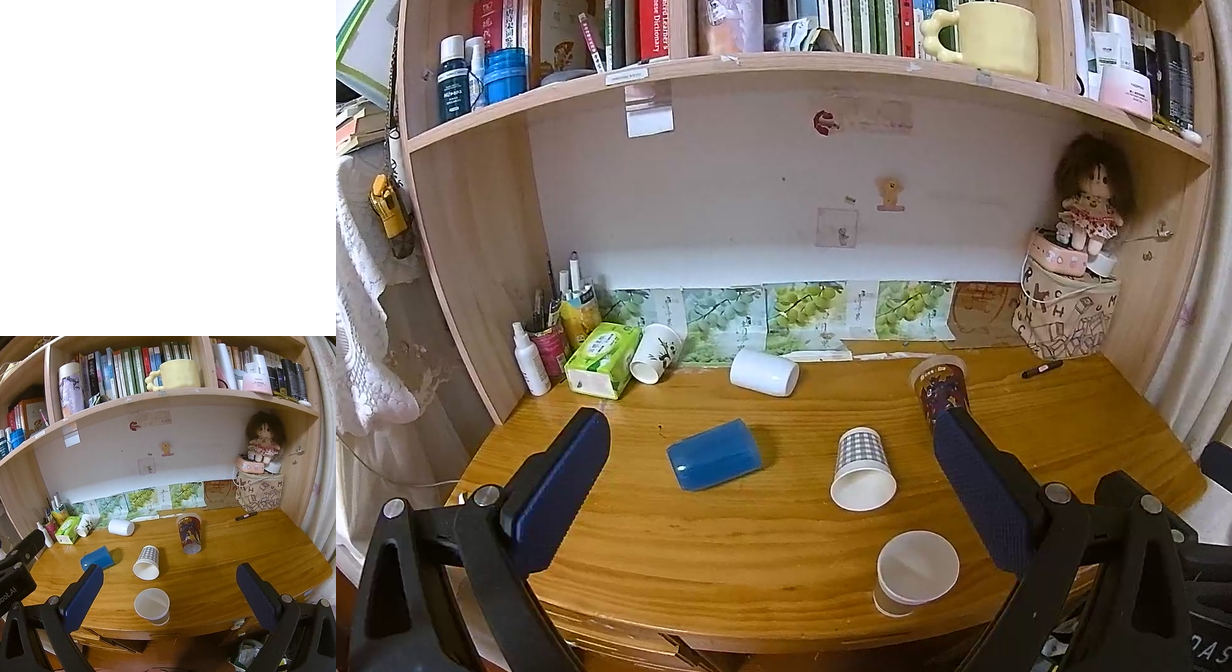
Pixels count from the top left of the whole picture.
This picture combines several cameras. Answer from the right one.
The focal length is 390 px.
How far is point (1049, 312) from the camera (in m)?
0.575
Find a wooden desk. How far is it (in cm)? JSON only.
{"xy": [766, 559], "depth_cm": 34.3}
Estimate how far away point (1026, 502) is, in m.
0.063
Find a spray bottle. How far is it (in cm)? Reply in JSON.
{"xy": [531, 360], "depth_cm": 55.7}
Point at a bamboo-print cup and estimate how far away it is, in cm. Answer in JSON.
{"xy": [656, 352], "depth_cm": 60.9}
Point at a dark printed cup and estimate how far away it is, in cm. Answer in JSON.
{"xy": [941, 384], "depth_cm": 47.9}
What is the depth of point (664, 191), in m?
0.635
